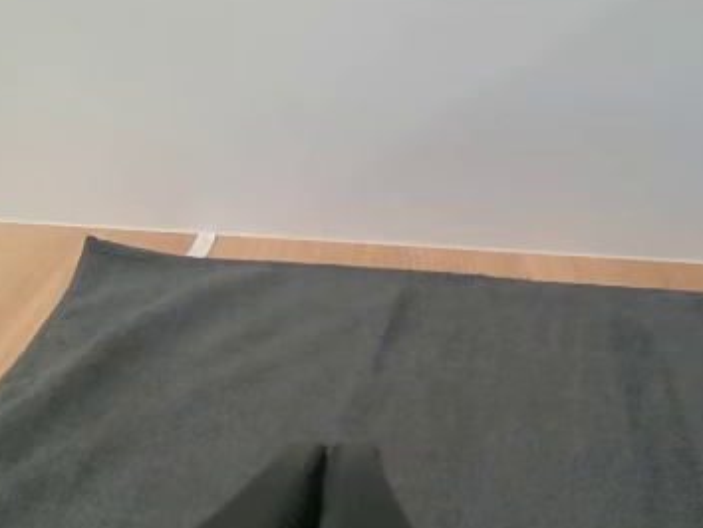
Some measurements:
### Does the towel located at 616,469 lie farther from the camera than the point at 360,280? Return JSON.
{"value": false}

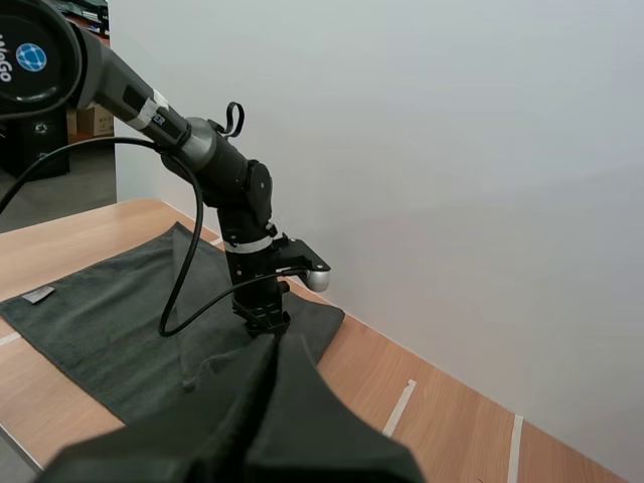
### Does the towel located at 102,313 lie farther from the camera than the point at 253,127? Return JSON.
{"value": false}

